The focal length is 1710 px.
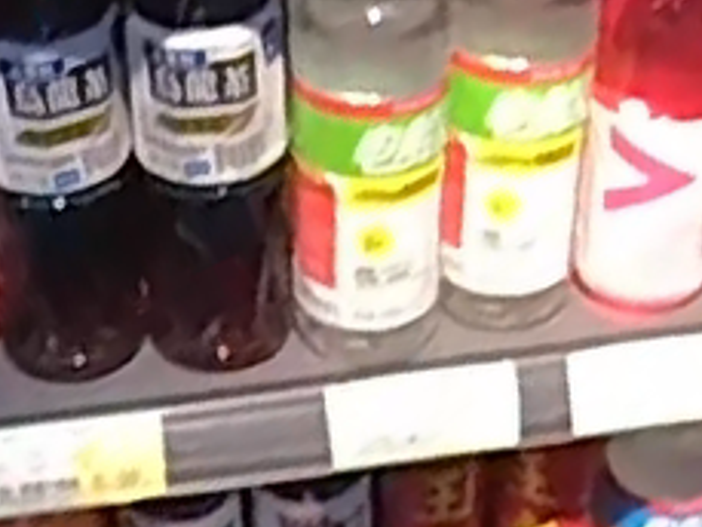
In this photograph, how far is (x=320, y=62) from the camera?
66.6cm

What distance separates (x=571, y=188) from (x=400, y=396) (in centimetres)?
11.6

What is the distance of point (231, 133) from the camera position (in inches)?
26.45

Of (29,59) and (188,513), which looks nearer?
(29,59)

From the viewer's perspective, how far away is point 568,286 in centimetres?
78.9

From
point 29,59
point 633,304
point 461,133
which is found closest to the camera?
point 29,59

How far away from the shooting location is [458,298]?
0.780 m

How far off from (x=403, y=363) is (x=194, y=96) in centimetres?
16.1

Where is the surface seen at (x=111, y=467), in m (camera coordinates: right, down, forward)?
(-0.103, 0.088, 0.731)

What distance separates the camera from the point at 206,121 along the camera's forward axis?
66.7cm

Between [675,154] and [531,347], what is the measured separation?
0.103m

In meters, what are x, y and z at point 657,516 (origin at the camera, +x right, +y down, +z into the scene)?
(0.159, 0.132, 0.901)

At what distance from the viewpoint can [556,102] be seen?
0.692 metres

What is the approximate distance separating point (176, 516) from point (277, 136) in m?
0.231

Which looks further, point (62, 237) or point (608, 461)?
point (608, 461)

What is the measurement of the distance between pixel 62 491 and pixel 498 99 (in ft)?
0.818

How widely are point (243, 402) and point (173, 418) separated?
32 millimetres

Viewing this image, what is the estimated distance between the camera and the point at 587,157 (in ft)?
2.413

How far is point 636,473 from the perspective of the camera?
899 millimetres

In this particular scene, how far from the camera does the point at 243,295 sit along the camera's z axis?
2.416ft

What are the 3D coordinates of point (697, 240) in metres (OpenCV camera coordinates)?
(0.150, -0.010, 0.757)

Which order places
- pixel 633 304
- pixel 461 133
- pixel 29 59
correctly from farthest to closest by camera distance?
pixel 633 304
pixel 461 133
pixel 29 59

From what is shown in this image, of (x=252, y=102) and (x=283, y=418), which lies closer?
(x=252, y=102)
